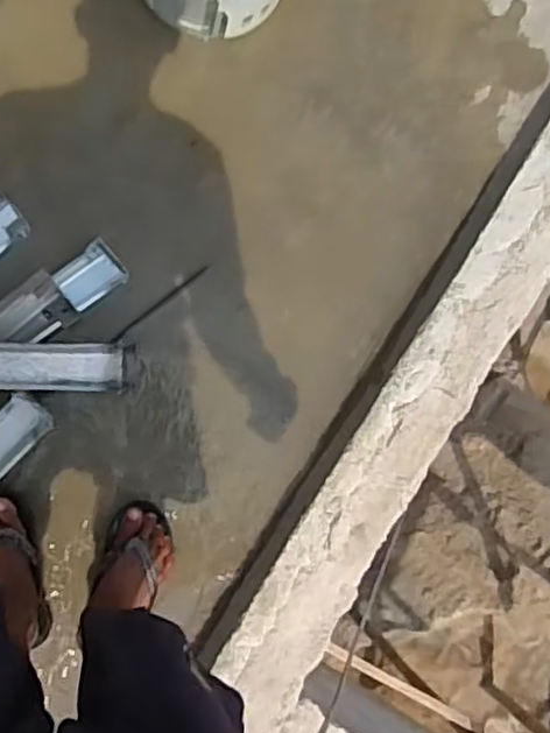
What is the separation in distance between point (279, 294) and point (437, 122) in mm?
416

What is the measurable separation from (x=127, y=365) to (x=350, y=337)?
38.9cm

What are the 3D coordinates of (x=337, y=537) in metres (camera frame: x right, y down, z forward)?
(0.095, 0.268, 1.216)

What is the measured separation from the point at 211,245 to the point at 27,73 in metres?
0.425

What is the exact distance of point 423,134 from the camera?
4.329ft

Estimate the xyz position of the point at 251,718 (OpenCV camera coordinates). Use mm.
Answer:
(-40, 527, 1166)

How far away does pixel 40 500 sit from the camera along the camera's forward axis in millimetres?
1188

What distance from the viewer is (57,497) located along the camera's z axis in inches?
47.12

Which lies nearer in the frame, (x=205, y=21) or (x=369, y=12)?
(x=205, y=21)

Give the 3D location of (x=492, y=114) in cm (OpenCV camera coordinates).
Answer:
(39.7, -46.8, 137.4)

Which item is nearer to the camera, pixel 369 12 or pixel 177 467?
pixel 177 467

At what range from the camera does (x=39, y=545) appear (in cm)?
118.5

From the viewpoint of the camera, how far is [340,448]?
124.4 cm

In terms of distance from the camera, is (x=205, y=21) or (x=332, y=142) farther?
(x=332, y=142)

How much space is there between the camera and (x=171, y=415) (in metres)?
1.236

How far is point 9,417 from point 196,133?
1.905 ft

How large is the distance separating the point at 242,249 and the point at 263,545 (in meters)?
0.508

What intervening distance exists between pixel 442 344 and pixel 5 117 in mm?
824

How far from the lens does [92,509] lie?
120.9 centimetres

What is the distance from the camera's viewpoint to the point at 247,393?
126.5 centimetres

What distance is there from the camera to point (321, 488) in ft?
3.945
